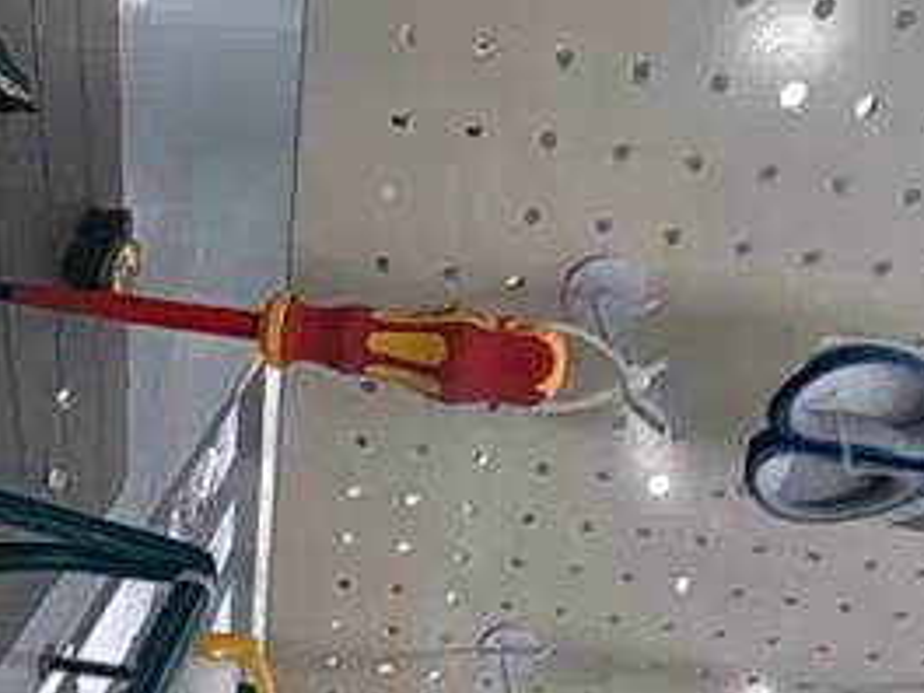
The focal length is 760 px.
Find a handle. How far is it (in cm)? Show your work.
Position in the image: (460, 355)
Opposite edges: (260, 339), (564, 363)
Span in the image = √((564 - 260)² + (363 - 339)²) = 305 px
Physical span ≈ 9.9 cm
Depth = focal length · physical span / span in the image = 760 · 9.9 / 305 = 24.7 cm
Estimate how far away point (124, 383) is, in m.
0.88
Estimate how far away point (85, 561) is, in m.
0.29
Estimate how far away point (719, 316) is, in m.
0.32
